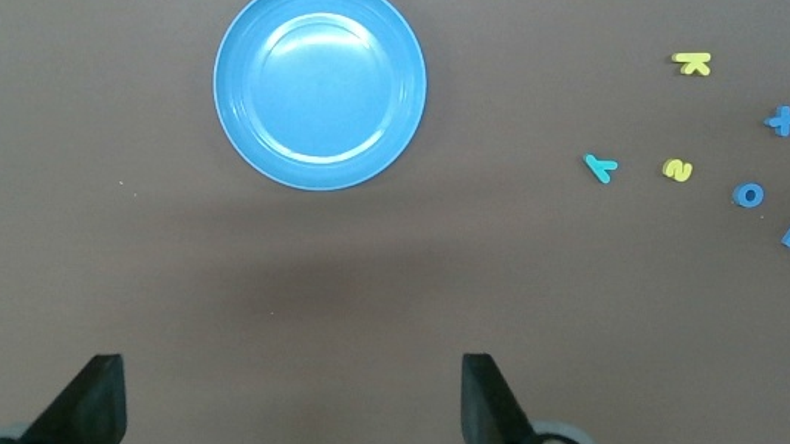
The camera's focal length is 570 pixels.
Q1. Quick one: gripper-relative move to the blue plate located at (321, 64), all three components?
A1. 0.0 cm to the right, then 11.1 cm up, then 39.2 cm forward

